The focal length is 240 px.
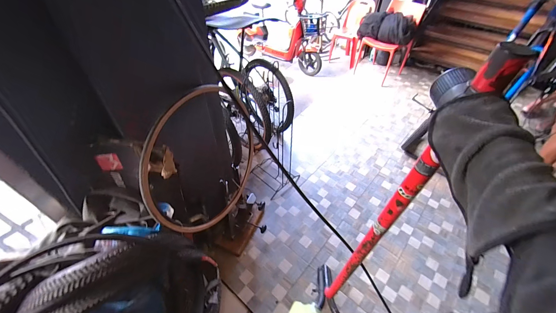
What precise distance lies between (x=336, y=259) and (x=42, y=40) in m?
1.59

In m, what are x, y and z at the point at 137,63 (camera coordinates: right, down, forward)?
(-0.481, -0.320, 0.829)

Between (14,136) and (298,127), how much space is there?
198.9 centimetres

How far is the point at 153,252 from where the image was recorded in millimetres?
840

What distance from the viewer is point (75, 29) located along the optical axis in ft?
2.14

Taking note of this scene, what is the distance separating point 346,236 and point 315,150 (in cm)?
82.3

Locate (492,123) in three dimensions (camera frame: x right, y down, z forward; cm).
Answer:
(25.9, -3.9, 29.1)

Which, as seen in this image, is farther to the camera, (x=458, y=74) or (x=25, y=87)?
(x=25, y=87)

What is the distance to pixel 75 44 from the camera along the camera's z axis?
0.66m

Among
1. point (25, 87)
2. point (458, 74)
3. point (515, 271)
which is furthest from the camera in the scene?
point (25, 87)

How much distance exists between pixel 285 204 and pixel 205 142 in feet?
2.69

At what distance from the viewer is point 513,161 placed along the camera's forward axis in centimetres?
26.1

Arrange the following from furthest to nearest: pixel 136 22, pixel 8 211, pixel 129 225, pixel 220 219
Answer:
pixel 8 211, pixel 220 219, pixel 129 225, pixel 136 22

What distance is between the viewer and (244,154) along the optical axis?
173.6cm

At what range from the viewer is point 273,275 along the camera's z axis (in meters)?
1.41

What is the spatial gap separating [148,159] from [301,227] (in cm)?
108.5

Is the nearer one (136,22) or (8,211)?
(136,22)

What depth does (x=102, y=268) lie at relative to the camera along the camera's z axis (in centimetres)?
73.9

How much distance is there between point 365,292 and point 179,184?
3.781 ft

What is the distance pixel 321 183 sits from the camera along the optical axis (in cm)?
188.7

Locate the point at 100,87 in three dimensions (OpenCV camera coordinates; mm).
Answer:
(-552, -215, 750)

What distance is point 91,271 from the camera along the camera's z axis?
0.73 meters

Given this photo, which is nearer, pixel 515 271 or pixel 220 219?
pixel 515 271
